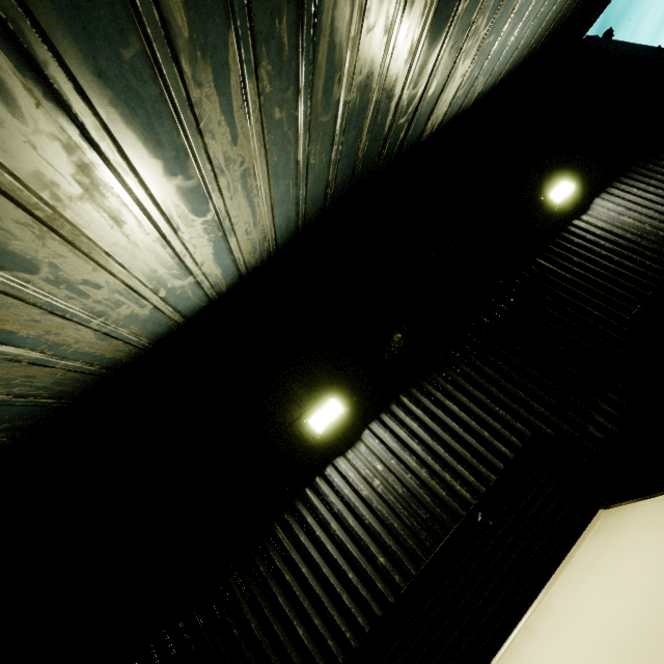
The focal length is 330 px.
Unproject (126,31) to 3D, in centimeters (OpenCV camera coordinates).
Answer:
(-90, -132, 145)

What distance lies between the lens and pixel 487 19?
362cm

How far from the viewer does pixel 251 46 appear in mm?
1921

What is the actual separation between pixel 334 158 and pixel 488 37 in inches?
98.3

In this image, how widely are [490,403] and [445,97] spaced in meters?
4.03

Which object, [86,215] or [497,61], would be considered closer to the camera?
[86,215]

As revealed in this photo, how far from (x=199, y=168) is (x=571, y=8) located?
680 centimetres

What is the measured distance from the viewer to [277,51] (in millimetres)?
2070

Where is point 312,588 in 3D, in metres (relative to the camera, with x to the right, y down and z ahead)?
(-0.19, 2.59, 3.35)

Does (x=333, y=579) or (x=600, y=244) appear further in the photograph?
(x=600, y=244)

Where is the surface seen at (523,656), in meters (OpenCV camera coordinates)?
(1.41, 2.39, 2.45)

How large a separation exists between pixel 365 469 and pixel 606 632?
7.50 feet

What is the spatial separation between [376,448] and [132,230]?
10.7 ft

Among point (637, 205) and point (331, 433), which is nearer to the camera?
point (331, 433)

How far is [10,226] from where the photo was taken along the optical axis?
1.75m

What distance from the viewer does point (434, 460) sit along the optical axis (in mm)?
3752

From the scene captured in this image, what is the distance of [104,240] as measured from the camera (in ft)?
7.38

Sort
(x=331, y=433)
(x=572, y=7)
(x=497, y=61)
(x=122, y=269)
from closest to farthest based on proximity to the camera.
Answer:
(x=122, y=269) → (x=331, y=433) → (x=497, y=61) → (x=572, y=7)

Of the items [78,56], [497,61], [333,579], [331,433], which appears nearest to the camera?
[78,56]

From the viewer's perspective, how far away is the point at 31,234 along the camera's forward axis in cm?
186

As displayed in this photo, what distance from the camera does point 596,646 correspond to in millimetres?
1815

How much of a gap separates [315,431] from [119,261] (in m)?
2.68

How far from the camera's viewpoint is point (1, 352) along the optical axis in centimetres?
237
